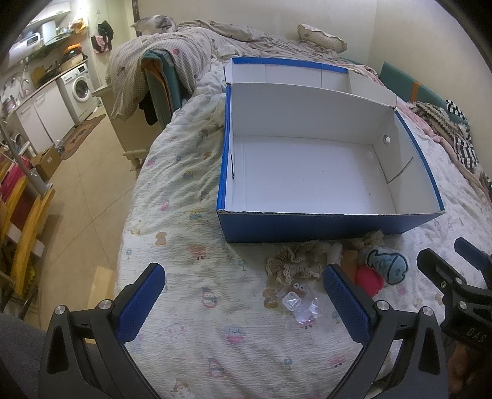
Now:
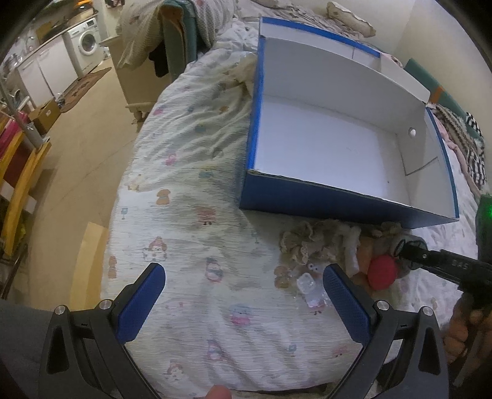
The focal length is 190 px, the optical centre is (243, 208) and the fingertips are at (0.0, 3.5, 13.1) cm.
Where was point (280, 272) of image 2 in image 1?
[268, 294]
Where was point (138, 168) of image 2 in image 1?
[138, 214]
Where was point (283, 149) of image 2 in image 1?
[262, 184]
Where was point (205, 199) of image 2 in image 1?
[196, 238]
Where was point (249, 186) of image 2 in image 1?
[226, 224]
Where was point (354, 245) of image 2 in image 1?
[337, 259]
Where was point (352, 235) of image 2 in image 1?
[334, 252]
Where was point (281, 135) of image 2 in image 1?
[258, 172]
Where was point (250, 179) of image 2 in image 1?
[220, 218]
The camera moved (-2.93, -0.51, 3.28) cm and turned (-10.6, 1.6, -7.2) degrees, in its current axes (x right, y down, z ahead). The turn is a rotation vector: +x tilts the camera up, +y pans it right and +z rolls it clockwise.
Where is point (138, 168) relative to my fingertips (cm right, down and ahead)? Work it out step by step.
Same point in image 1: (138, 214)
Lens distortion: too large to triangulate
Estimated depth ~ 25.4 cm
Right of the camera ~ -16.2 cm
Down from the camera ~ -6.3 cm
Offset = (right, down, depth) - fingertips = (-16.2, -6.3, 25.4) - (0.0, 3.5, 13.1) = (-16.2, -9.8, 12.3) cm
Between the fingers? no
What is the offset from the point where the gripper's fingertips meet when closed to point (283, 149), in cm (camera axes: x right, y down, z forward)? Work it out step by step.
Same point in image 1: (262, 184)
Lens distortion: too large to triangulate
Estimated depth ~ 27.2 cm
Right of the camera ~ 6.0 cm
Down from the camera ~ -9.0 cm
Offset = (right, down, depth) - fingertips = (6.0, -9.0, 27.2) - (0.0, 3.5, 13.1) = (6.0, -12.5, 14.1) cm
Between the fingers? no
